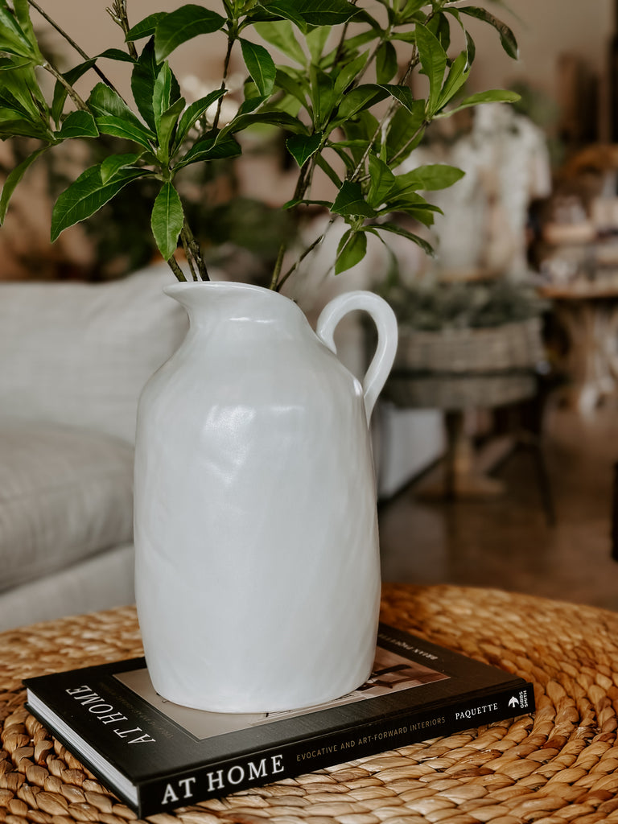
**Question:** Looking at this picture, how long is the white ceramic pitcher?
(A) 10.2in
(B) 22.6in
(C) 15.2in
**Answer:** A

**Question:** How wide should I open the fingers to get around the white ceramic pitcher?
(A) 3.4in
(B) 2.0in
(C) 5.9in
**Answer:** C

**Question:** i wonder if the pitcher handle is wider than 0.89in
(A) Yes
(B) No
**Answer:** A

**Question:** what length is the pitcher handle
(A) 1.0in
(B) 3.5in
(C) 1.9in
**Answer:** B

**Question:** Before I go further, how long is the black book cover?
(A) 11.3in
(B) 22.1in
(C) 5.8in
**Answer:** A

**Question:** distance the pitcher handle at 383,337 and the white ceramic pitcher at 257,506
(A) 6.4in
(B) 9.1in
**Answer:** A

